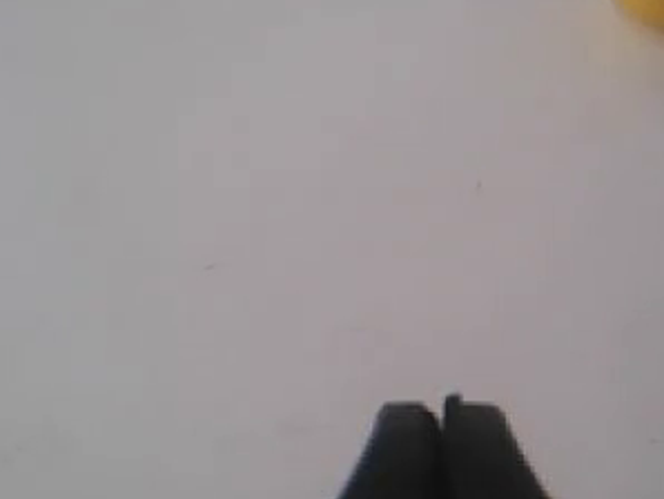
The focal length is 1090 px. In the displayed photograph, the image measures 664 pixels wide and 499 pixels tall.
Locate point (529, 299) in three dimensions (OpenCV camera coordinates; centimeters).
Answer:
(5.5, 1.4, 30.3)

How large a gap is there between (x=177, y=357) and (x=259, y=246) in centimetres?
4.6

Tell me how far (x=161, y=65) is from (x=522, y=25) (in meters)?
0.135

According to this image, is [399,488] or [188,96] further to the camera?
[188,96]

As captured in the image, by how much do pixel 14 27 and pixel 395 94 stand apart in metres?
0.160

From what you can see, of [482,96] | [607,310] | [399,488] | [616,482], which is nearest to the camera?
[399,488]

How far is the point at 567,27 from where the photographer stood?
40.0 centimetres

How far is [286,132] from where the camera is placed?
14.66 inches

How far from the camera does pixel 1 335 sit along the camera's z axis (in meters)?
0.317

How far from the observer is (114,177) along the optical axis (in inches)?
14.33

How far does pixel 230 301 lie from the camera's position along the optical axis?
1.038ft

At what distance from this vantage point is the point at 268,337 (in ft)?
0.999

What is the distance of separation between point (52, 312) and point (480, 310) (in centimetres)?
12.1

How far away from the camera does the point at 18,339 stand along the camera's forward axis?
31.5 centimetres

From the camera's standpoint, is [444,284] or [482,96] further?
[482,96]

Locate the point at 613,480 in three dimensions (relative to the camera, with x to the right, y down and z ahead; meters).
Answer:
(0.067, 0.054, 0.258)

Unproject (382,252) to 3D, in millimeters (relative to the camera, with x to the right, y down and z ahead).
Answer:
(15, 1, 324)

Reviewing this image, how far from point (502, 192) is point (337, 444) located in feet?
0.342

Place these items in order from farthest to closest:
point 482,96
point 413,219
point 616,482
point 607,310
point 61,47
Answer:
point 61,47, point 482,96, point 413,219, point 607,310, point 616,482

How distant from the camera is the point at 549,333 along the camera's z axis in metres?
0.293

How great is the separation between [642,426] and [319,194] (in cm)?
12.8

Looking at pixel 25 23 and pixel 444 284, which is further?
pixel 25 23

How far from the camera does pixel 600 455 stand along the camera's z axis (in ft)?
0.864
